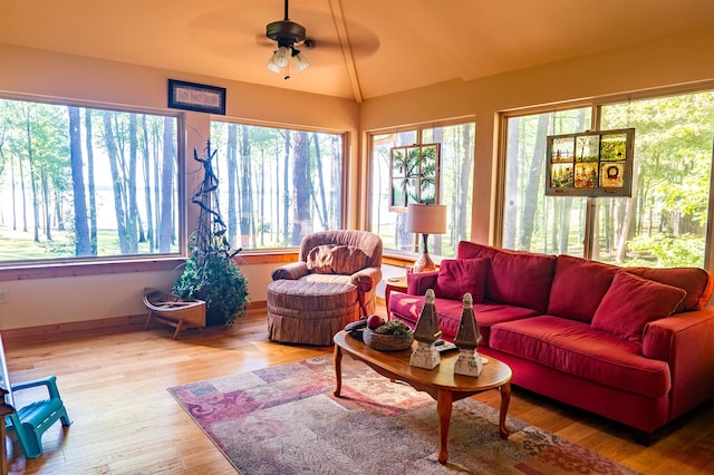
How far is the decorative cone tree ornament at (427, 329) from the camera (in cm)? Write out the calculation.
Edge pixels: (433, 289), (422, 368)
True size ≈ 39.9 cm
Size in pixels = √((433 - 422)² + (368 - 289)²) = 80 px
Focal length ≈ 490 px
Distance = focal length × true size / size in pixels = 490 × 39.9 / 80 = 244.4 cm
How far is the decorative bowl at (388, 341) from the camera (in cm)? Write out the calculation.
Edge pixels: (362, 339), (413, 342)
True size ≈ 27.8 cm
Size in pixels = √((413 - 362)² + (342 - 339)²) = 51 px
Distance = focal length × true size / size in pixels = 490 × 27.8 / 51 = 267.1 cm
